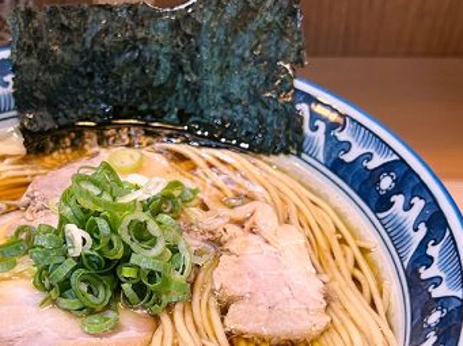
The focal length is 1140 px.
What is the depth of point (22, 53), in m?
0.358
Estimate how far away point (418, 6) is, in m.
0.443
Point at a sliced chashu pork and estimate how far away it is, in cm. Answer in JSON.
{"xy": [19, 301], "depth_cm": 32.6}
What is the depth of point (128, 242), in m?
0.316
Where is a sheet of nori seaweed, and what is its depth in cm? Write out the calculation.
Location: (164, 67)
Endpoints: (12, 64), (303, 64)
Apparent span = 303 − 12 = 291 px
Actual span ≈ 9.3 cm
Depth = focal length × actual span ÷ apparent span = 1140 × 9.3 ÷ 291 = 36.4 cm
